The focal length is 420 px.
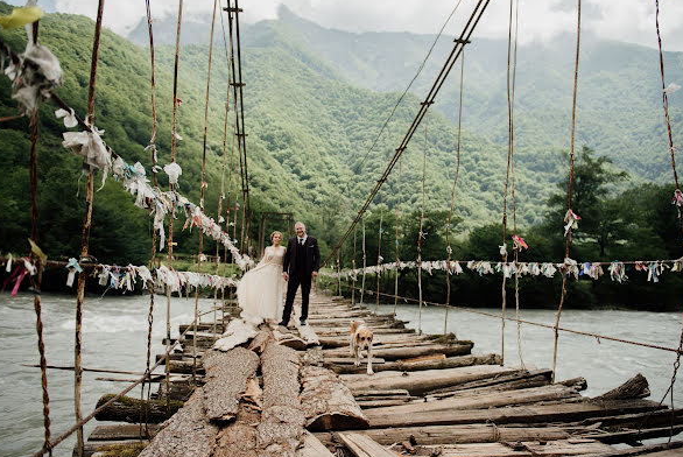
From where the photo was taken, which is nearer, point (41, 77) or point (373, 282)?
point (41, 77)

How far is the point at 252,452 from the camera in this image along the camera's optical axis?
6.15 feet

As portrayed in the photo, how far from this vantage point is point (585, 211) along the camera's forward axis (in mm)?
33543

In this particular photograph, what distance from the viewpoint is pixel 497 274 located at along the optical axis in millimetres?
27353

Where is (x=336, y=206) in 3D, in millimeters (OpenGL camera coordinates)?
(-681, 2823, -54428)

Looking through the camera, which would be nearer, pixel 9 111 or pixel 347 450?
pixel 347 450

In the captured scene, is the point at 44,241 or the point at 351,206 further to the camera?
the point at 351,206

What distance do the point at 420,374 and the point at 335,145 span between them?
69.6 meters

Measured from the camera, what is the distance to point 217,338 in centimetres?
474

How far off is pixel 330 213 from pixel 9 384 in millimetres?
43809

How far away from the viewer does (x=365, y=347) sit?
12.8 ft

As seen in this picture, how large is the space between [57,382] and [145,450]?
1001 cm

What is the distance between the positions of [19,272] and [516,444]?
232cm

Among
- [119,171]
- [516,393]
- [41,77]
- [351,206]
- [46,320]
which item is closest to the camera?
[41,77]

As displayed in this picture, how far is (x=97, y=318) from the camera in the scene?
17485 millimetres

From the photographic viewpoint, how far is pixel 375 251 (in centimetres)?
3043

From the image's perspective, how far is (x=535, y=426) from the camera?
8.45ft

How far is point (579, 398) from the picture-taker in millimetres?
2978

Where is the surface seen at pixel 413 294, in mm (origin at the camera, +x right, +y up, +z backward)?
(4878, -4473, -28431)

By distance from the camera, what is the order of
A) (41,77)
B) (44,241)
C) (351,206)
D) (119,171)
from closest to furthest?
(41,77) < (119,171) < (44,241) < (351,206)

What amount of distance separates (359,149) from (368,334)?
6318cm

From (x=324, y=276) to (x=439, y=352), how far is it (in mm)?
22759

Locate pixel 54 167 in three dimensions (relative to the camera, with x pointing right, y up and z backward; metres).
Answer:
(-21.09, 4.50, -30.81)
